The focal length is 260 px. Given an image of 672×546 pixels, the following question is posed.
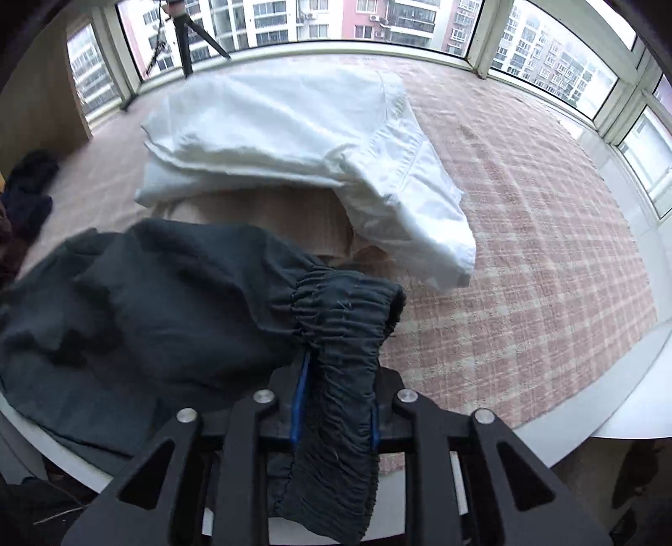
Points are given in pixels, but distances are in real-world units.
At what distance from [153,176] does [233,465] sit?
0.682ft

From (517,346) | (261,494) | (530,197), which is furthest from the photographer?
(530,197)

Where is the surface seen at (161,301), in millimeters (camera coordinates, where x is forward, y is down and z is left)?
(123, 12, 97)

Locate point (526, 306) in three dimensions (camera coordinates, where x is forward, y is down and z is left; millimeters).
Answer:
(184, 23, -175)

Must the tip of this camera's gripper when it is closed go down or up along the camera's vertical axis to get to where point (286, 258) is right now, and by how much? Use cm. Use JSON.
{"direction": "up", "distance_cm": 4.7}

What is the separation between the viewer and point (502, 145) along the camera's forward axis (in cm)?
27.1

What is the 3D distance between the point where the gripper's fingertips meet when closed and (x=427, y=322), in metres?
0.085

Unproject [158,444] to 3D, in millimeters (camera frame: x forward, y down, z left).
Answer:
(49, 45, 48)

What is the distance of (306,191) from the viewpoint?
18.4 cm

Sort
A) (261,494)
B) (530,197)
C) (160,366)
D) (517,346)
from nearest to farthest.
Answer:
(261,494), (160,366), (517,346), (530,197)

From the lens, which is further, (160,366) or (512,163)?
(512,163)

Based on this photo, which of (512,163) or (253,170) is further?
(512,163)

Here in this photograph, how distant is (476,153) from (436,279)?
0.743ft

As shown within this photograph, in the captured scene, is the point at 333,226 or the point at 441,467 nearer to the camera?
the point at 441,467

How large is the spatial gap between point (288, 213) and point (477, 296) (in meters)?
0.161

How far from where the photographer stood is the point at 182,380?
0.400 feet

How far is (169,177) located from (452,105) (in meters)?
0.393

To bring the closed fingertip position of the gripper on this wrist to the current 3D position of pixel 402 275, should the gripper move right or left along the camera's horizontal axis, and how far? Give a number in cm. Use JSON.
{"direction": "right", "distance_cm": 5.2}

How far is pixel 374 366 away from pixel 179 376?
0.109 metres

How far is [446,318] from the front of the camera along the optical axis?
180 millimetres

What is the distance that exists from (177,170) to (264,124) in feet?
0.244

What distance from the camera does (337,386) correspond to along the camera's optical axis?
8.7cm

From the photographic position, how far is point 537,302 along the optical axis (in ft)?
0.608

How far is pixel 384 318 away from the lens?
97 mm

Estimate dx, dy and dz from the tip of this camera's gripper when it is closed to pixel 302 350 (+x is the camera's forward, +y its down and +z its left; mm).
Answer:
(-27, -8, 13)

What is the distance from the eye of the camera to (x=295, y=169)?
14.6 cm

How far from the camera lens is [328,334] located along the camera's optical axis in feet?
0.317
